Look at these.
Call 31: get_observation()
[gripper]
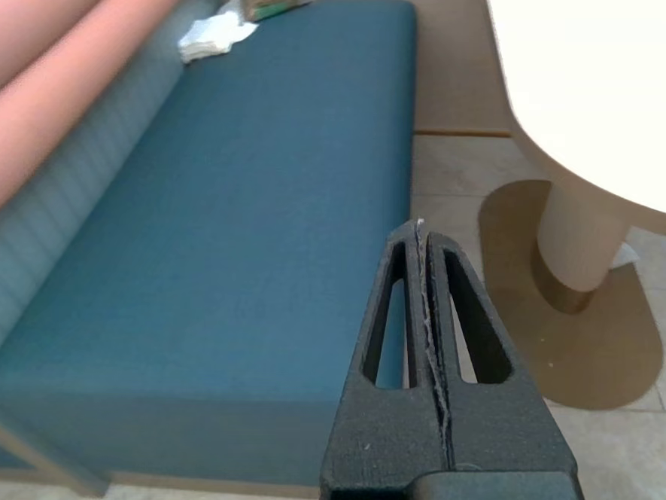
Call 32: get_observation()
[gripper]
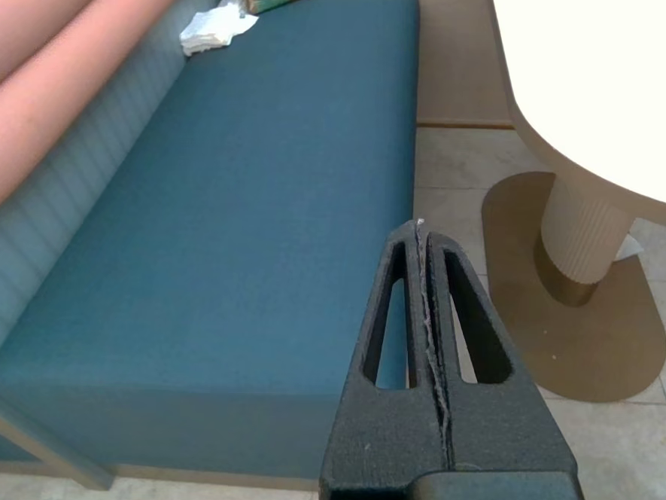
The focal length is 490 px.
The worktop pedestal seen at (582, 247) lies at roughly 1012 millimetres from the camera.
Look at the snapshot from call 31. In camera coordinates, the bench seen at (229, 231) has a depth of 752 millimetres.
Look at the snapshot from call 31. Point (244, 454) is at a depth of 715 millimetres.
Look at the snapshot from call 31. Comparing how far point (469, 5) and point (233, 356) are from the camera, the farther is point (469, 5).
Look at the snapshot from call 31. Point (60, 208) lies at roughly 751 millimetres from the camera.
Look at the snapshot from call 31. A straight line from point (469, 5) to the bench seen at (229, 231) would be 1066 millimetres long.
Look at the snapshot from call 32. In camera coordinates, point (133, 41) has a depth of 819 millimetres.
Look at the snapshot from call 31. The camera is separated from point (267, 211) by 774 millimetres.
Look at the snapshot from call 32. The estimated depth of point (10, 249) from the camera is 655 millimetres.
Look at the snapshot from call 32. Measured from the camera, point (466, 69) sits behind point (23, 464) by 607 millimetres.
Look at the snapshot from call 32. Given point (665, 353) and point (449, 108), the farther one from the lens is point (449, 108).
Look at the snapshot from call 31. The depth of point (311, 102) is 983 millimetres.
